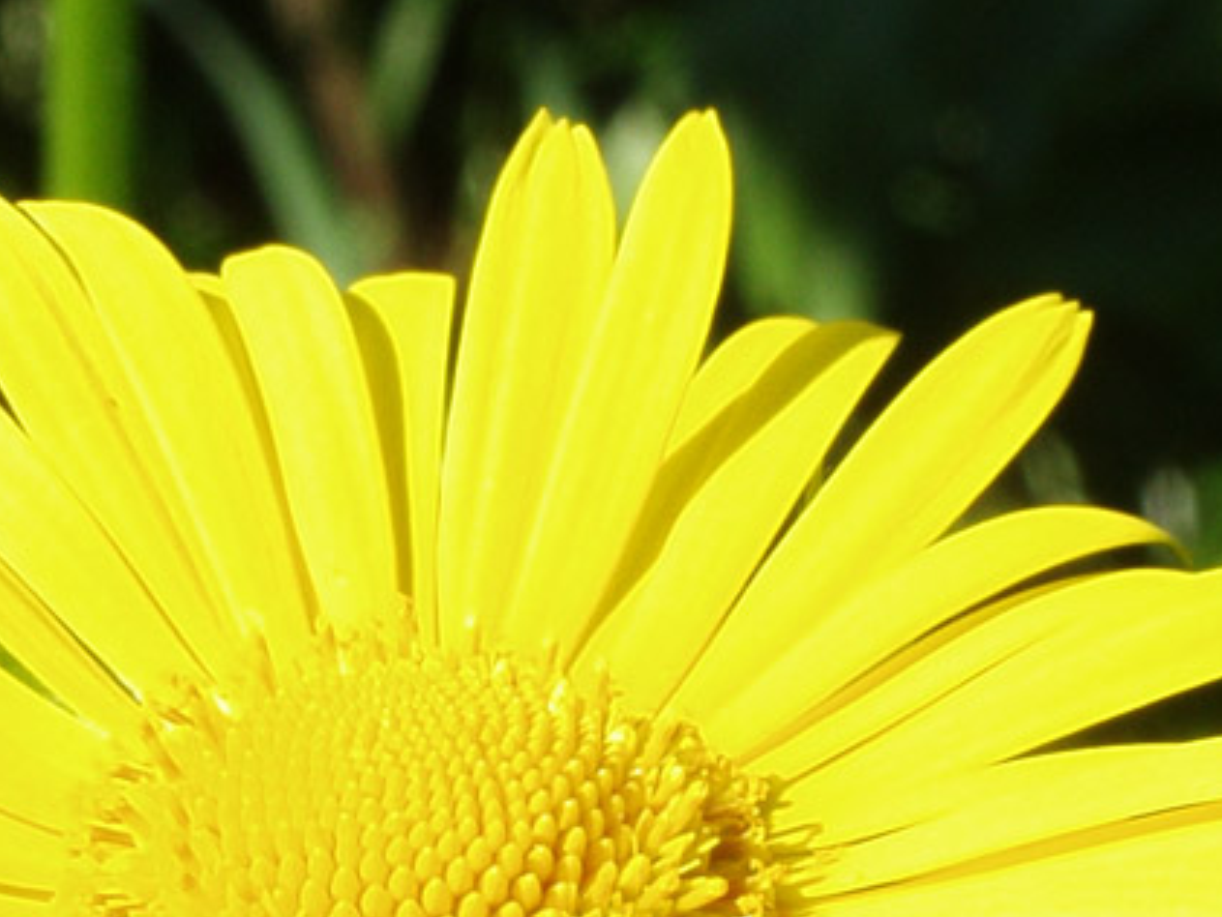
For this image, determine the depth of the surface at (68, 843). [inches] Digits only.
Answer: 5.6
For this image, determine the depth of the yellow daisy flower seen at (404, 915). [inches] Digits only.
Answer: 5.5
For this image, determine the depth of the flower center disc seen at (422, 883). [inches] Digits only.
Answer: 5.5
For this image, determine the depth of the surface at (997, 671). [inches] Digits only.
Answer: 5.5
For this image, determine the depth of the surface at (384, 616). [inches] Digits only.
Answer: 5.8
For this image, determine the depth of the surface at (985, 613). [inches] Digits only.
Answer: 5.6
